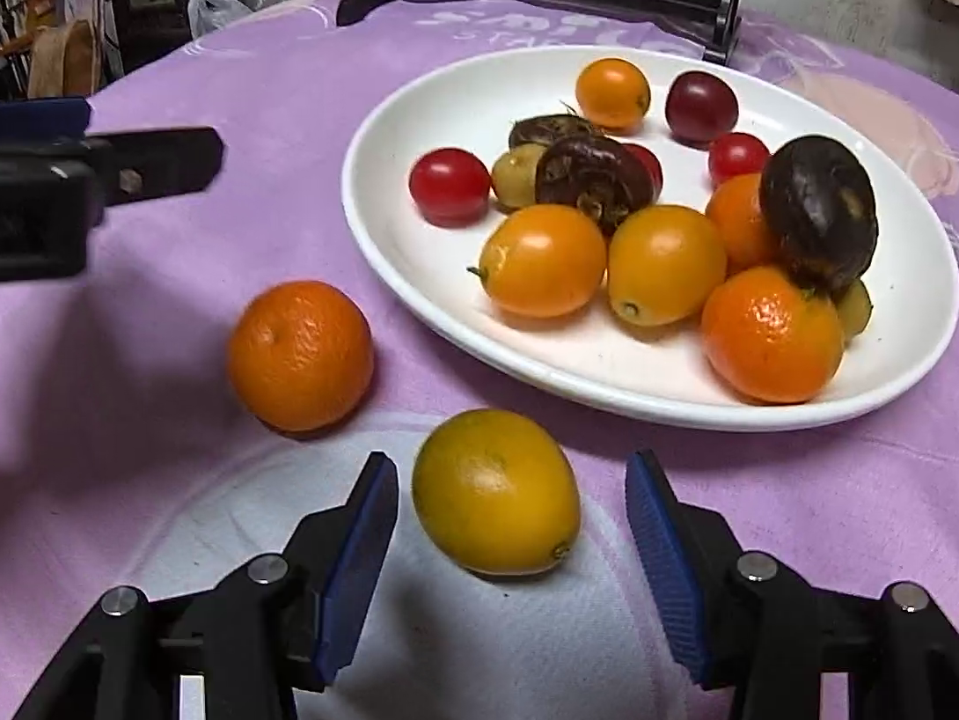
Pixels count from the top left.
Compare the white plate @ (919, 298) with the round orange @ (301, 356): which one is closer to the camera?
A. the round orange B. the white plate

A

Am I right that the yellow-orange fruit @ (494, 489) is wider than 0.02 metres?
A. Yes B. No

A

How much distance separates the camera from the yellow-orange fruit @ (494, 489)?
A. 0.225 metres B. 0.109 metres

B

